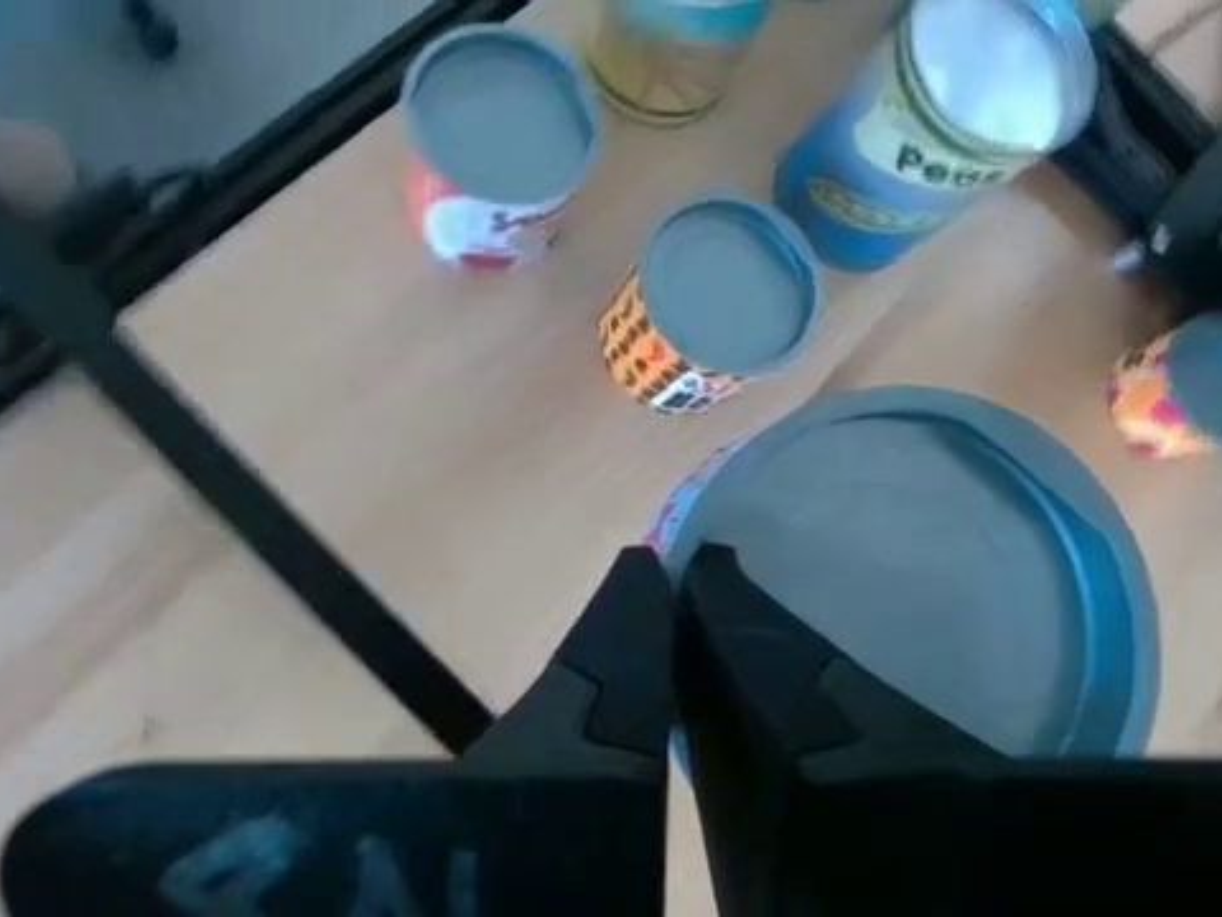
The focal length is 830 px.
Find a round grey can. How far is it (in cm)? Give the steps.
Location: (917, 576)
Edge pixels: (741, 444), (1158, 664)
Apparent span = sqrt((1158 - 741)^2 + (664 - 444)^2) = 471 px
Physical span: about 6.0 cm
Distance from the camera = focal length * physical span / apparent span = 830 * 6.0 / 471 = 10.6 cm
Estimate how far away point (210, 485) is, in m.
0.157
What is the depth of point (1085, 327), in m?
0.427
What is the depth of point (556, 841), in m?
0.034
